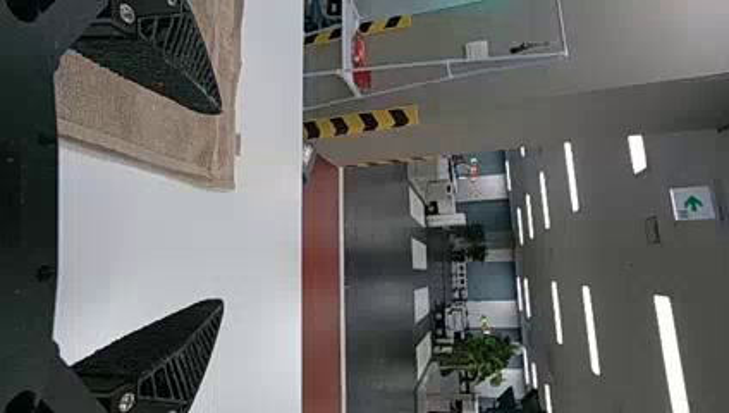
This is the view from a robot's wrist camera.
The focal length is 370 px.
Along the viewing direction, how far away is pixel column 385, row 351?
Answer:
In camera coordinates, pixel column 385, row 351 has a depth of 14.2 feet.
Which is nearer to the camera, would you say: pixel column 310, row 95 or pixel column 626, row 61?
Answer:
Between pixel column 310, row 95 and pixel column 626, row 61, the one that comes first in depth is pixel column 626, row 61.
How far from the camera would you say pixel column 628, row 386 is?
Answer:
The distance from the camera to pixel column 628, row 386 is 14.0 feet.
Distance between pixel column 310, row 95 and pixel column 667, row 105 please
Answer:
Measured point to point, pixel column 310, row 95 and pixel column 667, row 105 are 6.8 feet apart.
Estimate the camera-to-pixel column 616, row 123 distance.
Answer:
Pixel column 616, row 123 appears at a camera distance of 7.6 feet.
